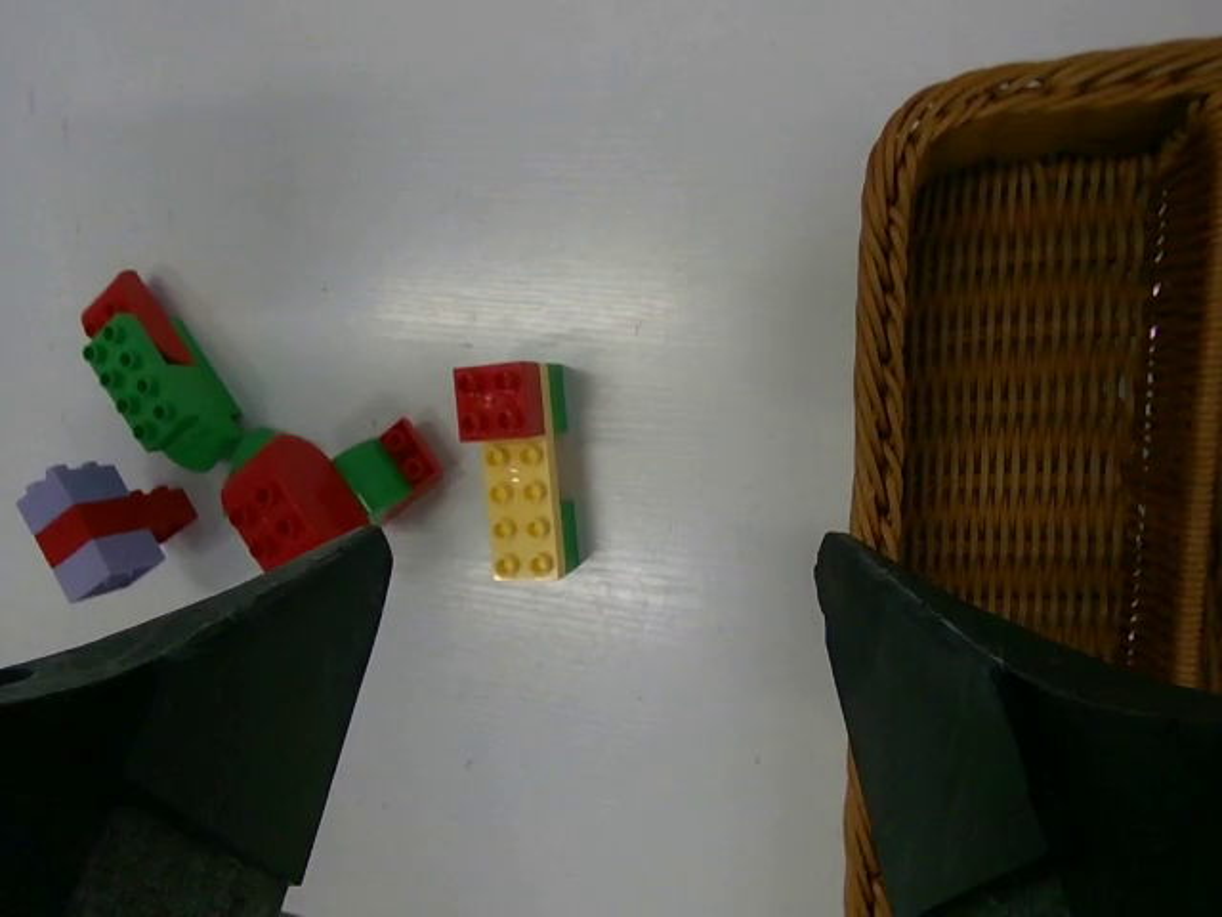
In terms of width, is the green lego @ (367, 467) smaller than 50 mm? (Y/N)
Y

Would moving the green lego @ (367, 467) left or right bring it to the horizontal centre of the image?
right

